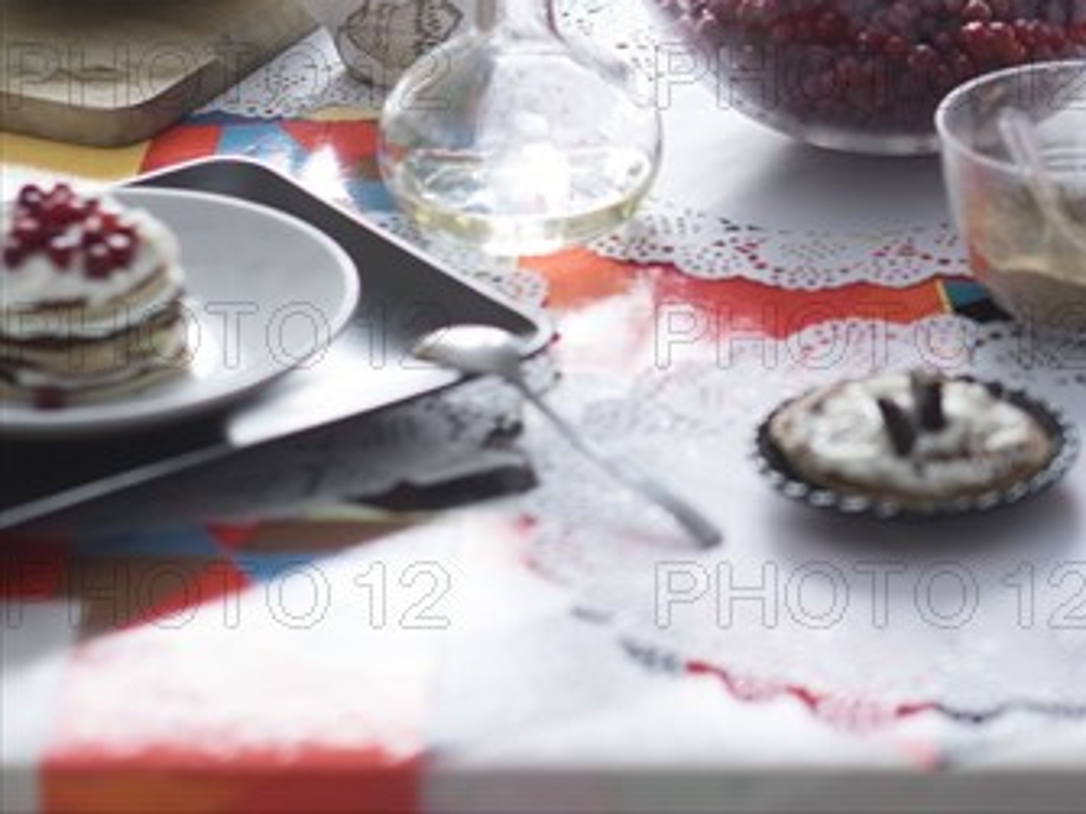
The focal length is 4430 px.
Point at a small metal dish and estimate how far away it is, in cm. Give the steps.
Position in the image: (922, 510)
Opposite edges: (773, 484), (1077, 455)
Span in pixels = √((1077 - 773)² + (484 - 455)²) = 305 px
True span ≈ 10.7 cm
Depth = focal length × true span / span in pixels = 4430 × 10.7 / 305 = 155.4 cm
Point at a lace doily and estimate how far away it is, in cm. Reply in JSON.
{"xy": [964, 585], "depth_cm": 151.3}
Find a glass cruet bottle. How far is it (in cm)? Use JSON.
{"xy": [517, 82], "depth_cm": 176.9}
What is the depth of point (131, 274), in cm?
157.5
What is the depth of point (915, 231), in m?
1.782
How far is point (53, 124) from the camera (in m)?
1.874
